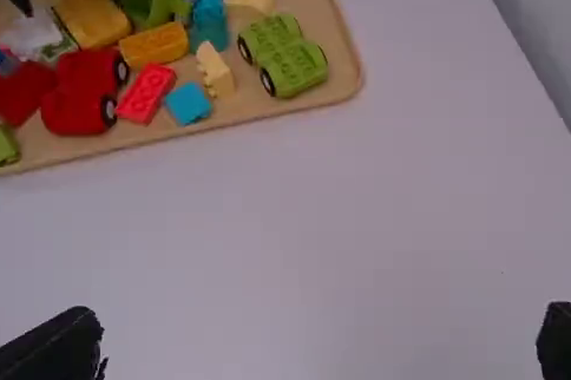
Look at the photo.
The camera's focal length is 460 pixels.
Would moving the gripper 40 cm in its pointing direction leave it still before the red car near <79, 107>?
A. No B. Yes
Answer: A
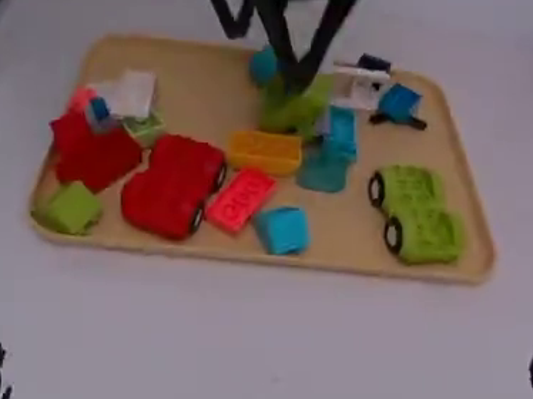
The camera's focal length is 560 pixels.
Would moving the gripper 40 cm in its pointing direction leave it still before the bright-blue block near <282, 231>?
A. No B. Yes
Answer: A
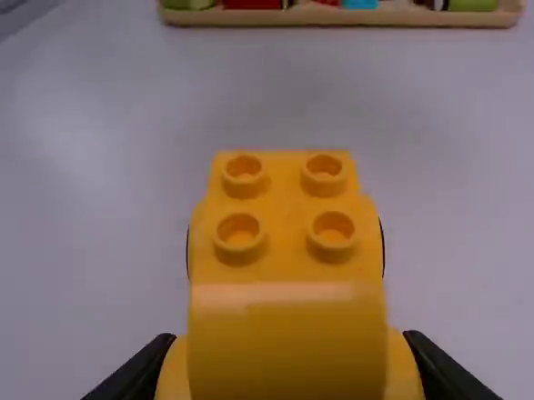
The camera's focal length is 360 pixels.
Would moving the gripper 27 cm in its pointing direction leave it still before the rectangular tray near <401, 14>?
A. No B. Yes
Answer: B
